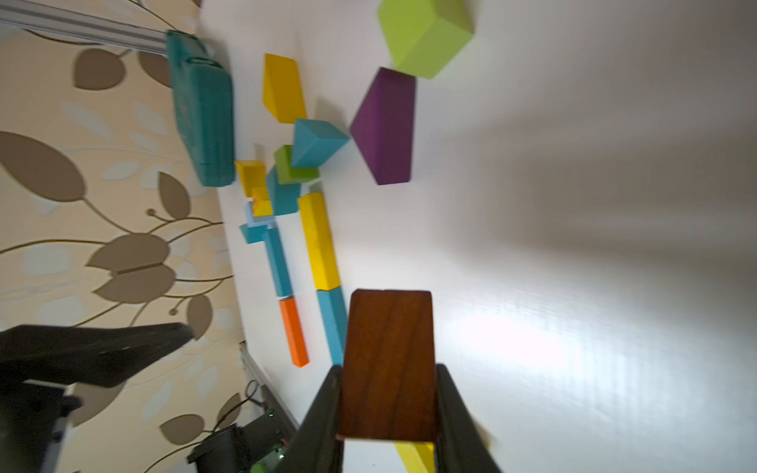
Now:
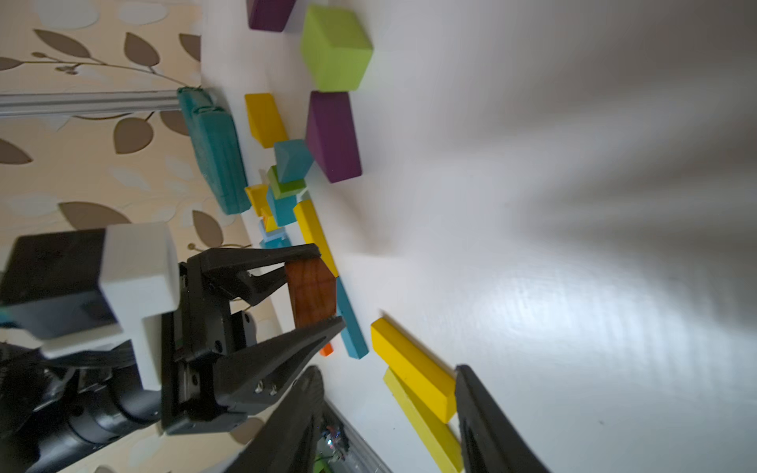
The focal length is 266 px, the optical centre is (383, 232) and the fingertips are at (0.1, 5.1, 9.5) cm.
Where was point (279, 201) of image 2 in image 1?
[283, 186]
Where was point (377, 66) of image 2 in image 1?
[469, 54]
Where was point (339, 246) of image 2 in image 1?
[346, 251]
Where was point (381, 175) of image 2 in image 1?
[429, 186]
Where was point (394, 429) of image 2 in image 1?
[374, 465]
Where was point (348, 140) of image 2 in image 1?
[405, 136]
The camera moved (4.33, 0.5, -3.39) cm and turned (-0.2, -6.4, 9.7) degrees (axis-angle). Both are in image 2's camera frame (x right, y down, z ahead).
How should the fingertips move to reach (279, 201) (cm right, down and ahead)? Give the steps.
Match in image 1: (283, 186)
Lens distortion: small
Corrected for the turn = (283, 186) rotated by (0.2, 6.4, -9.7) degrees = (309, 201)
Parallax in x = 309 - 279 = 30 px
Pixels from centre = 309 - 383 = -74 px
Depth = (focal length · move right - pixels from centre · move ahead) / parallax = (266 · 4.33 - (-74) · (-3.39)) / 30 = (1151.78 - 250.86) / 30 = 900.92 / 30 = 30.0 cm
Right of the camera ≈ -11.8 cm
Down from the camera ≈ -3.3 cm
From the fingertips = (right, down, depth) - fingertips = (-11.8, -3.3, 30.0) - (0.1, 5.1, 9.5) = (-11.9, -8.4, 20.5) cm
Is that point where the fingertips would close? no
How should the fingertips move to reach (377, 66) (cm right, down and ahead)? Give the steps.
Match in image 1: (469, 54)
Lens distortion: small
Corrected for the turn = (469, 54) rotated by (0.2, 6.4, -9.7) degrees = (470, 31)
Parallax in x = 470 - 377 = 93 px
Pixels from centre = 470 - 383 = 87 px
Depth = (focal length · move right - pixels from centre · move ahead) / parallax = (266 · 4.33 - 87 · (-3.39)) / 93 = (1151.78 - (-294.93)) / 93 = 1446.71 / 93 = 15.6 cm
Right of the camera ≈ -0.3 cm
Down from the camera ≈ -9.2 cm
From the fingertips = (right, down, depth) - fingertips = (-0.3, -9.2, 15.6) - (0.1, 5.1, 9.5) = (-0.4, -14.3, 6.1) cm
Is that point where the fingertips would close? no
